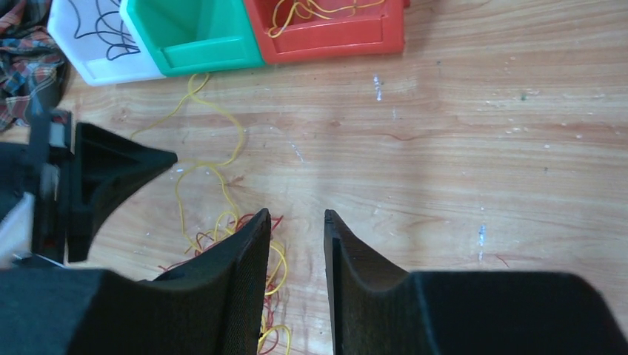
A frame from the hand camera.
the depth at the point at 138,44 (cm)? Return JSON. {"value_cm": 31.0}
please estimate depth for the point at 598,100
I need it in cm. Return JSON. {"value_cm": 21.1}
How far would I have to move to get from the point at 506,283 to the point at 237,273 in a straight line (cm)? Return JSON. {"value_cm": 6.5}
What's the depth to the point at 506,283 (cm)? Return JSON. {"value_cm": 3.3}
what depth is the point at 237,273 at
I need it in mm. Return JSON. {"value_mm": 83}
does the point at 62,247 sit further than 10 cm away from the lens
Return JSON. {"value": true}
